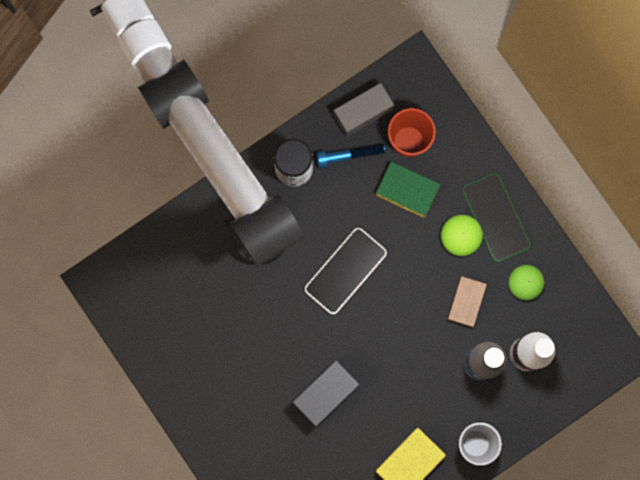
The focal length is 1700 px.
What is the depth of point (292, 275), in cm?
299.3
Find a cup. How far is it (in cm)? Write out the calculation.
Location: (411, 132)
Edge pixels: (388, 133), (434, 133)
Apparent size = 434 − 388 = 46 px
Actual size ≈ 8.1 cm
Distance from the camera = focal length × actual size ÷ apparent size = 1700 × 8.1 ÷ 46 = 299.3 cm
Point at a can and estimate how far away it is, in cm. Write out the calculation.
Location: (293, 162)
Edge pixels: (274, 163), (312, 163)
Apparent size = 312 − 274 = 38 px
Actual size ≈ 6.4 cm
Distance from the camera = focal length × actual size ÷ apparent size = 1700 × 6.4 ÷ 38 = 286.3 cm
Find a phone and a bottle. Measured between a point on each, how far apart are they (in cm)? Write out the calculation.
Phone: at (496, 217), depth ≈ 299.7 cm
Bottle: at (484, 361), depth ≈ 276.9 cm
Gap in the image plane ≈ 24.1 cm
Depth gap = 299.7 − 276.9 = 22.8 cm
Straight-line distance = √(gap in the image plane² + depth gap²) = √(24.1² + 22.8²) = 33.2 cm
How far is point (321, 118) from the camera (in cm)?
302.3
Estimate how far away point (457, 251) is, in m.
2.948
